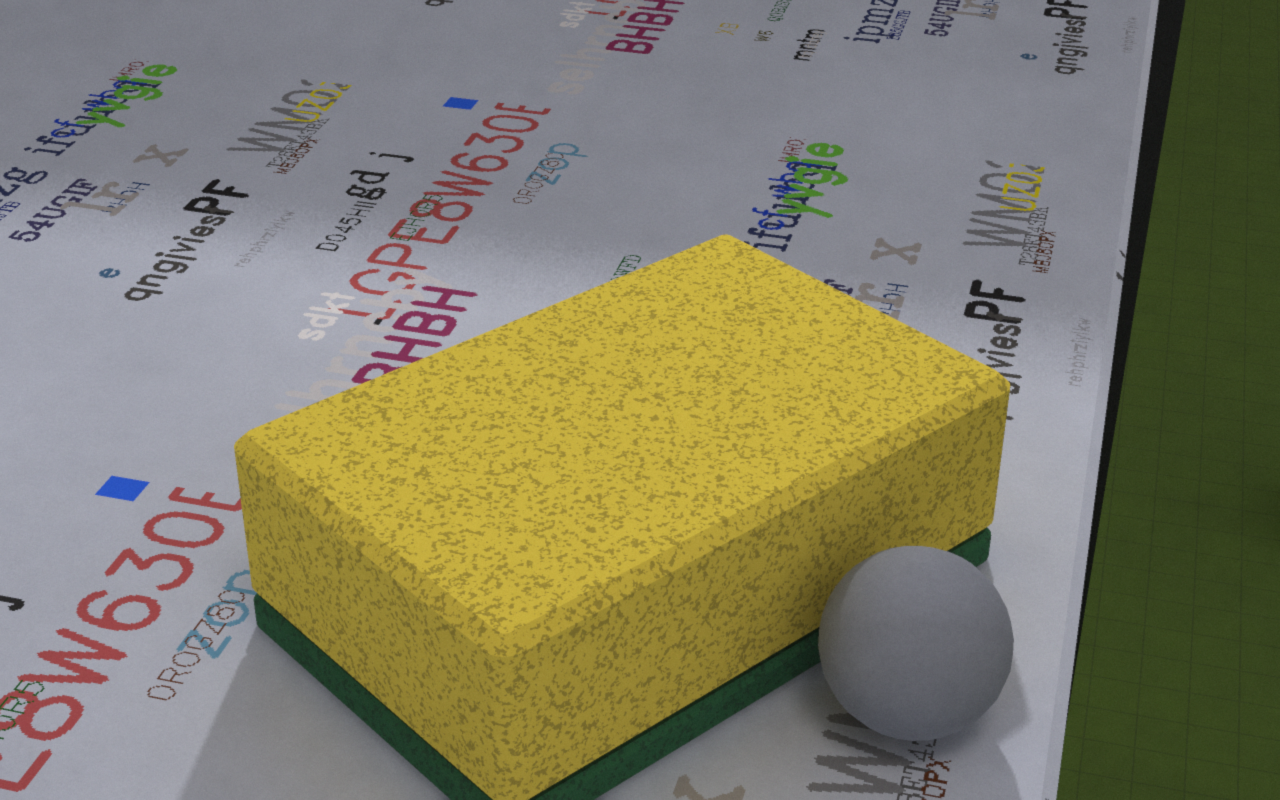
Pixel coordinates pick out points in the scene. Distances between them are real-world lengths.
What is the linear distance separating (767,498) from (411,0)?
0.947 feet

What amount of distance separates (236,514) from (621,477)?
8.1 cm

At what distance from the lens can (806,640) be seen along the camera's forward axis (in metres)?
0.277

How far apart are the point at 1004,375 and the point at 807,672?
0.093 metres

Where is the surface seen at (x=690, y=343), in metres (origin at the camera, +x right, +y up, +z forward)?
(0.008, 0.009, 0.291)

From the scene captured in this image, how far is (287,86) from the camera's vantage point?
1.508ft

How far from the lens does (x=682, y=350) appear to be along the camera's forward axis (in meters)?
0.290

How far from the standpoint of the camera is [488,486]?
0.850 ft

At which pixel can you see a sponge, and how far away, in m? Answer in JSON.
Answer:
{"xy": [609, 515], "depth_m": 0.254}

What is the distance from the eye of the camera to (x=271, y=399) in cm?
34.1

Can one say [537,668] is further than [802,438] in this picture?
No

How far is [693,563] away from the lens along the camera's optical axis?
0.249 meters

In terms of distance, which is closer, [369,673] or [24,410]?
[369,673]

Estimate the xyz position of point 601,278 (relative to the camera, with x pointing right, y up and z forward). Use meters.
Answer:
(-0.008, 0.024, 0.380)

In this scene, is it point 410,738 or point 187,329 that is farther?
point 187,329

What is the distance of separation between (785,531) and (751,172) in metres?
0.175

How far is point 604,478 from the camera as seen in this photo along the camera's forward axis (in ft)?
0.856

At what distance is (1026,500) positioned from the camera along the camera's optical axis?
31.7 cm
